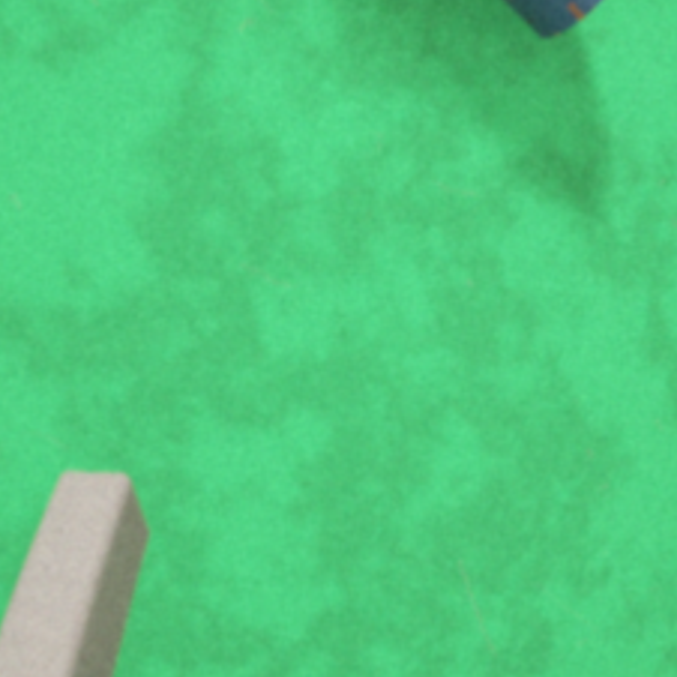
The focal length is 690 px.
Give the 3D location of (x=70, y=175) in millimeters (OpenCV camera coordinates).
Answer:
(-57, -35, 138)

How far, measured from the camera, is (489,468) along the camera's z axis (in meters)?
0.18

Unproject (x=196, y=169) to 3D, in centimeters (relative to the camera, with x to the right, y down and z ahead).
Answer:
(-3.1, -3.7, 14.5)

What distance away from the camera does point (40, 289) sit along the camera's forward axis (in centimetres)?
14.0

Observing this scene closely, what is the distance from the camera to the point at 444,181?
0.16 metres

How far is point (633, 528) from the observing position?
7.79 inches

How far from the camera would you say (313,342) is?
0.16 m

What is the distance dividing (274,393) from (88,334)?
0.04 metres

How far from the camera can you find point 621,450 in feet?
0.62

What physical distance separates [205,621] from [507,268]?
4.62 inches

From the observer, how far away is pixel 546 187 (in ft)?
0.55

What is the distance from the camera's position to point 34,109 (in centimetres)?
13.3

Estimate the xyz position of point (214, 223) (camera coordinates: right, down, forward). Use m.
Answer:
(-0.027, -0.025, 0.148)

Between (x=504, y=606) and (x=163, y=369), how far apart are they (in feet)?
0.39

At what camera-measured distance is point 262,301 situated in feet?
0.51
